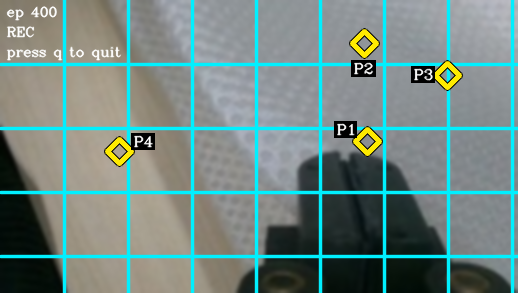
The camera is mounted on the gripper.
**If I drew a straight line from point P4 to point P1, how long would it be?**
about 8.9 cm

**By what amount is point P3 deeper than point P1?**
about 2.7 cm

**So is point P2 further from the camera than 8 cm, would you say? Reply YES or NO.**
YES

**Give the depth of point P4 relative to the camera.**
about 18.4 cm

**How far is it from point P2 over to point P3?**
about 2.8 cm

